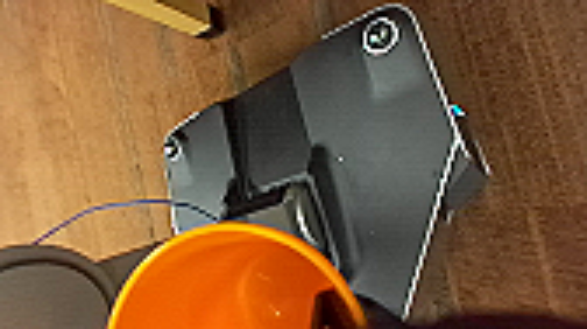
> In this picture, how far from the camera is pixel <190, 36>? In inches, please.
~42.9in.
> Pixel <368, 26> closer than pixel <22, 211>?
Yes.
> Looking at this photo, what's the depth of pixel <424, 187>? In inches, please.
~18.1in.
